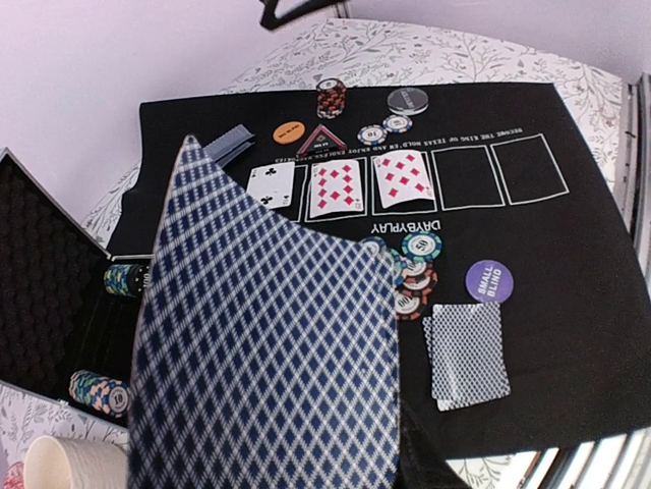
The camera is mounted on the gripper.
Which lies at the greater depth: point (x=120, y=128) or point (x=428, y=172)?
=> point (x=120, y=128)
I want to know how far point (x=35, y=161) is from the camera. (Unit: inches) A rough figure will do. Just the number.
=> 17
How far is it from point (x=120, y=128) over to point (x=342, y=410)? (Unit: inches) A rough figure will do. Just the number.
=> 25
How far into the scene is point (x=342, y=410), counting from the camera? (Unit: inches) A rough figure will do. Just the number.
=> 3
